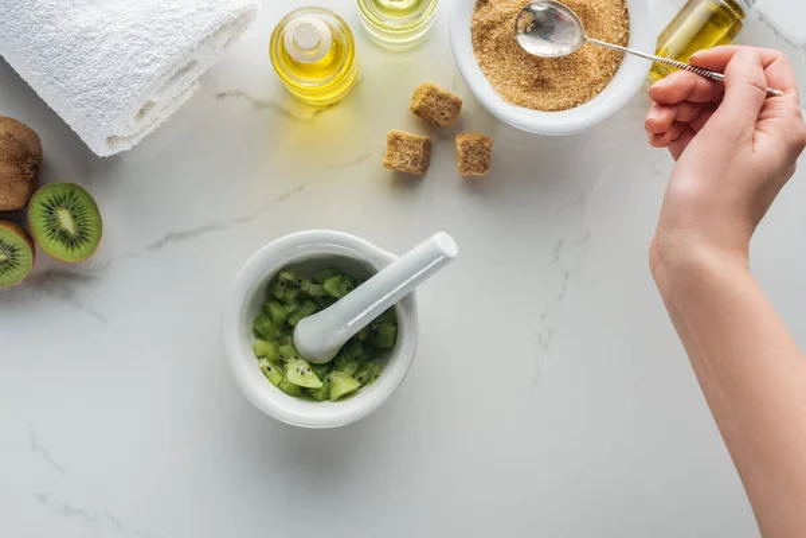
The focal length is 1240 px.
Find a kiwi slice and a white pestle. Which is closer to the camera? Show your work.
Kiwi slice: pixel (65, 222), depth ≈ 73.4 cm
White pestle: pixel (371, 299), depth ≈ 65.9 cm
Depths: 65.9 < 73.4
Closer: white pestle
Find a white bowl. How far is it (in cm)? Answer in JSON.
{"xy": [253, 305], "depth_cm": 70.0}
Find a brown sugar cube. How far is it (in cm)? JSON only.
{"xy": [407, 152], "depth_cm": 73.1}
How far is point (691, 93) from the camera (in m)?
0.682
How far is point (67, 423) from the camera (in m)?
0.755
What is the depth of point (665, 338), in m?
0.760
